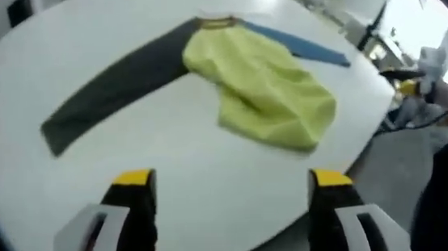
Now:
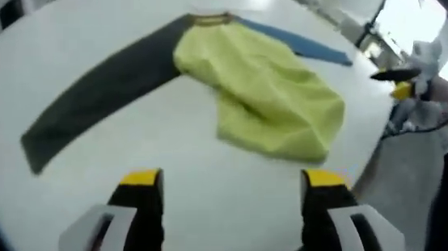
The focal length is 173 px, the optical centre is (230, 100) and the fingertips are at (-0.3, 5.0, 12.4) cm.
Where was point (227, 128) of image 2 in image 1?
[227, 119]
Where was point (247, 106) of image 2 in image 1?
[245, 100]
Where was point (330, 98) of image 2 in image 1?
[322, 95]
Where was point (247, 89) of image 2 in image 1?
[246, 86]
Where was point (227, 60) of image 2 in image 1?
[230, 60]
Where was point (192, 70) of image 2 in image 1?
[199, 69]
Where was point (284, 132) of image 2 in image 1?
[277, 124]
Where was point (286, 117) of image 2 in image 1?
[279, 111]
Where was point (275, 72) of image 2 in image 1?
[273, 72]
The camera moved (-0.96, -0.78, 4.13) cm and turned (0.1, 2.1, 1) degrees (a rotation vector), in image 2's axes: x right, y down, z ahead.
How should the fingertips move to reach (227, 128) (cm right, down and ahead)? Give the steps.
Same point in image 1: (227, 119)
Lens distortion: small
With the camera's turn undone = (227, 119) rotated by (-0.1, -2.1, -1) degrees = (221, 119)
Parallax in y = 119 - 128 = -9 px, too small to triangulate
Estimated depth ≈ 22.4 cm
Right of the camera ≈ -0.4 cm
Down from the camera ≈ 3.8 cm
Offset = (right, down, depth) - fingertips = (-0.4, 3.8, 22.4) - (-0.3, 5.0, 12.4) = (-0.1, -1.2, 10.0) cm
If I closed now, would that point be between the fingertips? no
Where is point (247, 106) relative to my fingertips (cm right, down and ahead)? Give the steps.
Same point in image 1: (245, 100)
Lens distortion: small
With the camera's turn undone = (245, 100) rotated by (-0.1, -2.1, -1) degrees = (239, 100)
Parallax in x = 239 - 247 = -8 px, too small to triangulate
Estimated depth ≈ 25.7 cm
Right of the camera = (x - centre x) · depth / focal length = (247 - 230) · 25.7 / 173 = 2.5 cm
Down from the camera = (y - centre y) · depth / focal length = (106 - 100) · 25.7 / 173 = 0.9 cm
Offset = (right, down, depth) - fingertips = (2.5, 0.9, 25.7) - (-0.3, 5.0, 12.4) = (2.8, -4.1, 13.3) cm
If I closed now, would that point be between the fingertips? no
